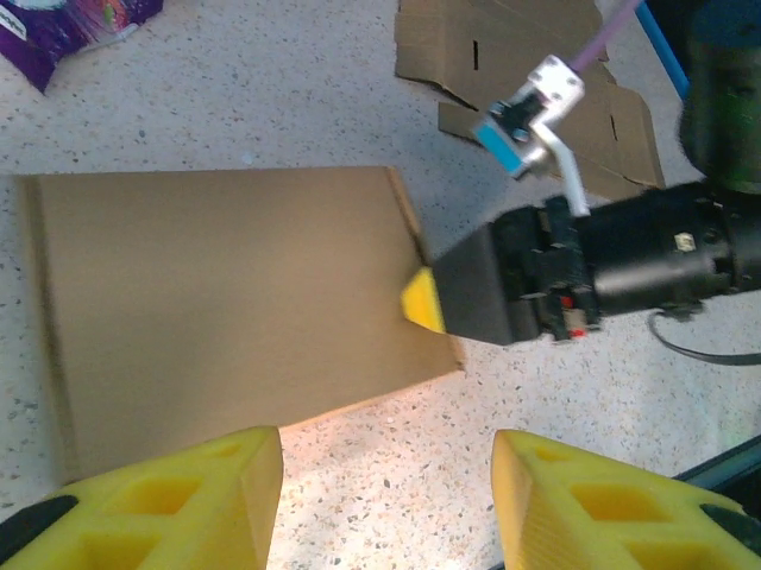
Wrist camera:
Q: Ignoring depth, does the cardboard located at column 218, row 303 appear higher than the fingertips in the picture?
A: Yes.
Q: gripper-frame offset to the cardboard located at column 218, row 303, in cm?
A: Using the gripper's own axes, the move from the fingertips to the cardboard located at column 218, row 303 is 8.7 centimetres to the left, 4.3 centimetres down and 13.7 centimetres forward.
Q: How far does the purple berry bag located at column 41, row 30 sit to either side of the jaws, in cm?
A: Roughly 19.1 centimetres to the left for the purple berry bag located at column 41, row 30.
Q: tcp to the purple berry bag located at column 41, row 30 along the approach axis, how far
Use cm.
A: About 21.5 centimetres.
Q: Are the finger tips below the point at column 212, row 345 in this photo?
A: Yes.
